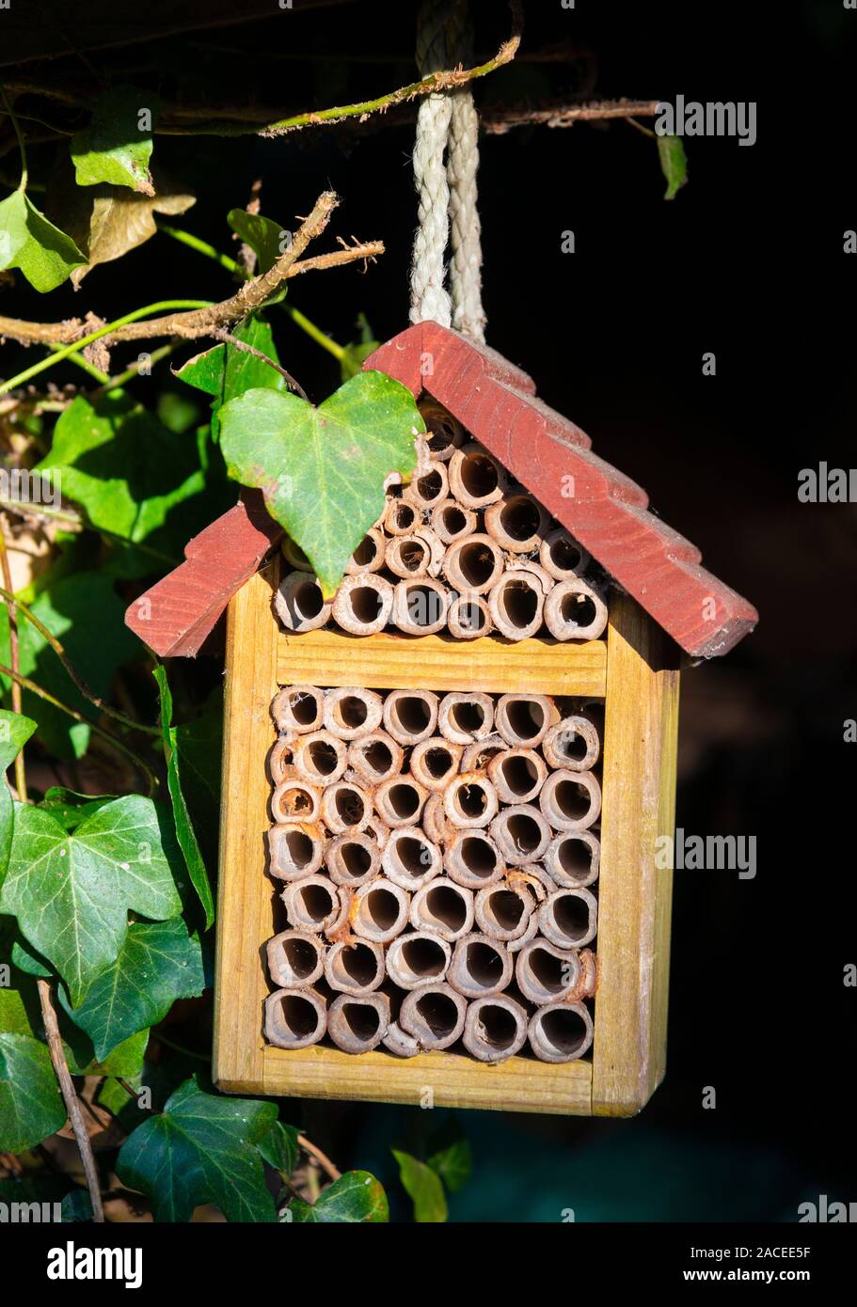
The camera sees the surface at <524, 1036> at a depth of 0.39 m.
The camera sees the wooden side panel located at <244, 837> at a depth of 0.40 m.
The camera sees the bee house at a depth of 0.40 m.
The camera sees the yellow wood panel located at <632, 861> at a depth of 0.38 m.
The camera sees the surface at <21, 157> at a depth of 0.46 m.
The camera sees the surface at <134, 891> at a depth of 0.41 m.
As far as I can tell, the surface at <304, 884> is 0.40 m from the camera.
As the crow flies, the surface at <21, 157> to the bee house located at <449, 767> is 0.19 m.
